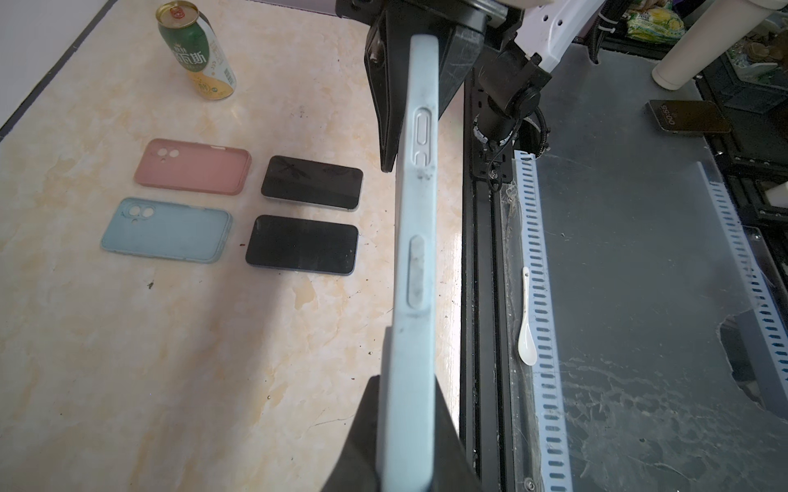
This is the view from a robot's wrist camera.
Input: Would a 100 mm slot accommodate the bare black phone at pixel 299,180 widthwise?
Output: Yes.
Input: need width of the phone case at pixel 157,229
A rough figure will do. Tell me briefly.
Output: Looks like 76 mm.
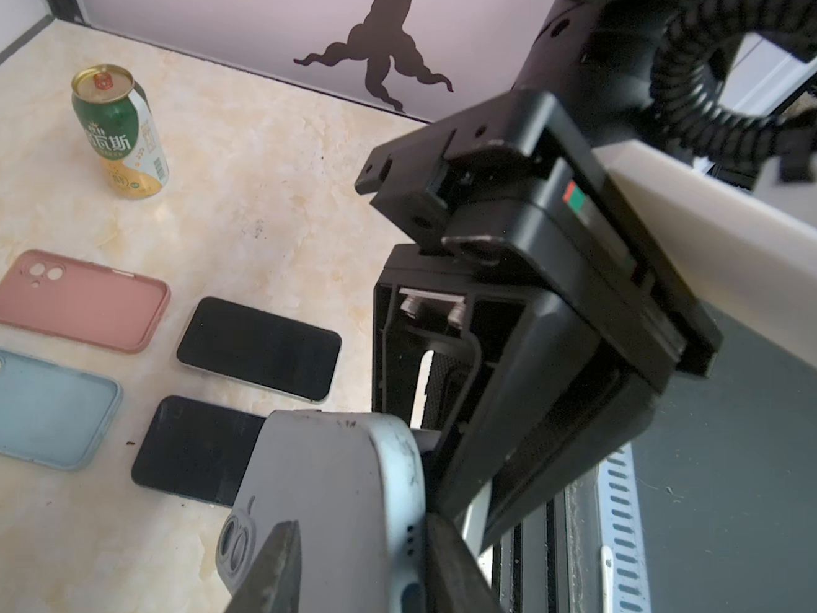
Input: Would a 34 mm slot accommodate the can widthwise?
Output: No.
